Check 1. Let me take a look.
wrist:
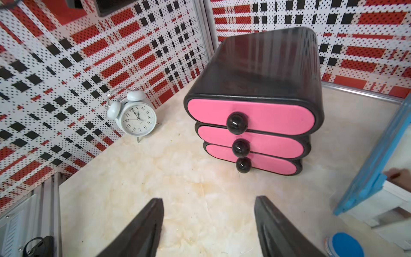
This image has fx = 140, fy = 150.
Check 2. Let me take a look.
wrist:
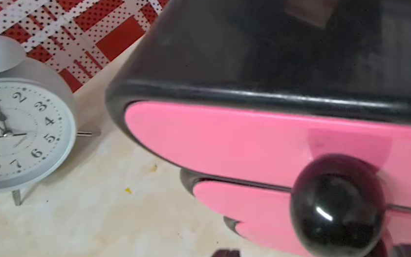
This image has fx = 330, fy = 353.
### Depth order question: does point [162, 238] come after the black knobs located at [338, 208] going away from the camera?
yes

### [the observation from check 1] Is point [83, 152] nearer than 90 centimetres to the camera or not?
yes

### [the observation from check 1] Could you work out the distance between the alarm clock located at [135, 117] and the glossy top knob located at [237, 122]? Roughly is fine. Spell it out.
thirty-five centimetres

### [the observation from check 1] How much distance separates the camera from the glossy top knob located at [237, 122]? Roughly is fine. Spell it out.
twenty centimetres

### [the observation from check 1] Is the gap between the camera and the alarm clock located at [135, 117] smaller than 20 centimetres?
no

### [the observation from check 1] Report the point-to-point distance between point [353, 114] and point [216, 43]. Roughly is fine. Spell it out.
fifty-eight centimetres

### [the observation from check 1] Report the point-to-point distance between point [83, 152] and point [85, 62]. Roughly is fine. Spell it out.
twenty-nine centimetres

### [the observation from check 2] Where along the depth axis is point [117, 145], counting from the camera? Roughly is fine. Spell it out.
forty centimetres

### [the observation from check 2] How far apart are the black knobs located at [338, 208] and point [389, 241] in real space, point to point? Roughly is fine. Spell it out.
seven centimetres

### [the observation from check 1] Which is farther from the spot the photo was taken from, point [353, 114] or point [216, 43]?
point [216, 43]

